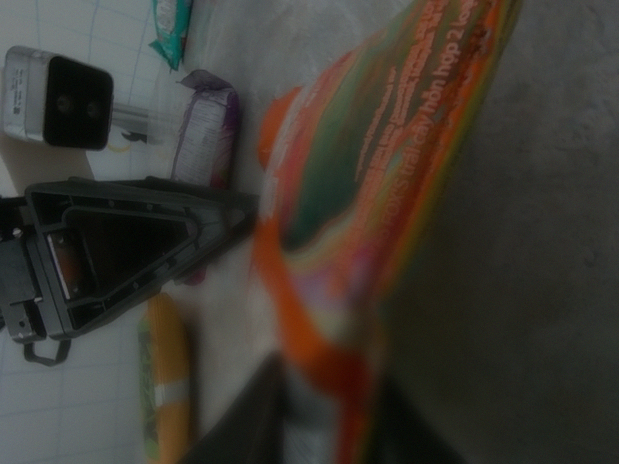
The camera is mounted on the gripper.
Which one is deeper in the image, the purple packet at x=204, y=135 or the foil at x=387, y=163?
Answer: purple packet
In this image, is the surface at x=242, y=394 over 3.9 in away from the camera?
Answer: No.
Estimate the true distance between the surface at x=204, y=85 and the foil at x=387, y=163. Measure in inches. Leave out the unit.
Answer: 10.5
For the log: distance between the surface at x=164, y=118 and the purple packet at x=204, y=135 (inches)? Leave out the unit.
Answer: 14.9
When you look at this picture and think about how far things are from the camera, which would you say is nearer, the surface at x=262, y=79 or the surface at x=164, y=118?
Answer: surface at x=262, y=79
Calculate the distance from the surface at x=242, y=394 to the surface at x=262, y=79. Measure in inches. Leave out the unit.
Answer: 8.5
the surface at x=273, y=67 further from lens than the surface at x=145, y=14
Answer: No.
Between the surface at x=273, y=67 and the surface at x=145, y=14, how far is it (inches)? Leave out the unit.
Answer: 21.0
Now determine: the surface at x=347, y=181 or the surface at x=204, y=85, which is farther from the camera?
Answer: surface at x=204, y=85
